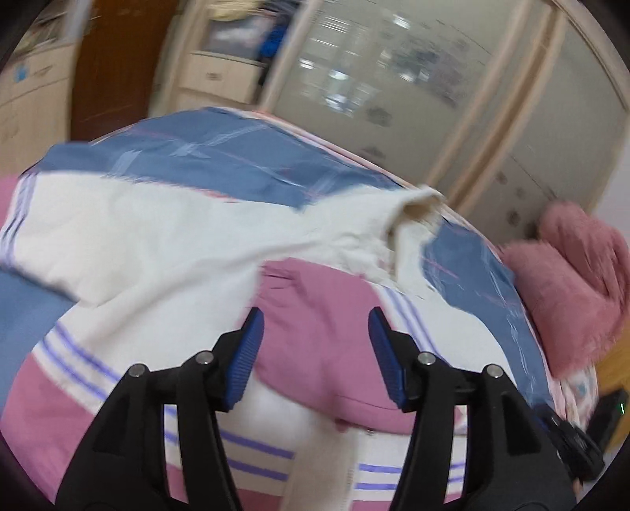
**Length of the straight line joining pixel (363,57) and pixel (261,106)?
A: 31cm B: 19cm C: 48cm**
C

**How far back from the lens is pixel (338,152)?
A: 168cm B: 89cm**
B

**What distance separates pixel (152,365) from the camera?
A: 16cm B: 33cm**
A

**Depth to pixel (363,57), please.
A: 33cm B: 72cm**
B

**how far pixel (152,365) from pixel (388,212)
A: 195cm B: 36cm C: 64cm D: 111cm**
B

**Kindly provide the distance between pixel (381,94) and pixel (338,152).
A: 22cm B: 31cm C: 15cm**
B

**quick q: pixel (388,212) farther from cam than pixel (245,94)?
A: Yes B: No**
B

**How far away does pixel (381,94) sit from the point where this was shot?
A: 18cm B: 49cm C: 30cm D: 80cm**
D

